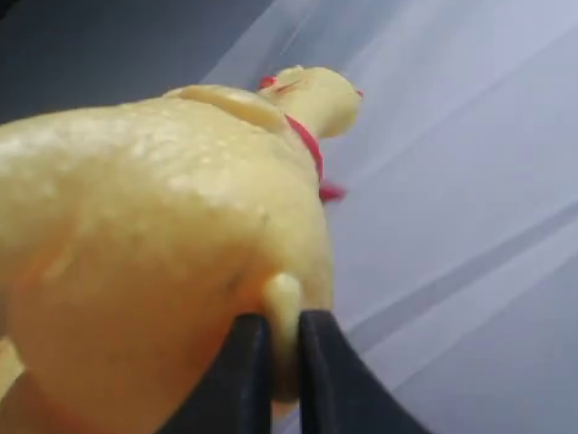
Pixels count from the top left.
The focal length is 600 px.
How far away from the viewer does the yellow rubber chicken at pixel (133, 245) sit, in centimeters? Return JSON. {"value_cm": 11.8}
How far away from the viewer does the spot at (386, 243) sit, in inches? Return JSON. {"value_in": 21.8}
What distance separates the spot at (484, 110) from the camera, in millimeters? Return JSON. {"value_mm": 558}
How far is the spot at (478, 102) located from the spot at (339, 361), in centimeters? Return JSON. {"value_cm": 51.4}
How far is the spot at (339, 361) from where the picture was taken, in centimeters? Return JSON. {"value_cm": 9.6}
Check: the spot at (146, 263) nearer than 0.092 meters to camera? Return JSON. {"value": false}
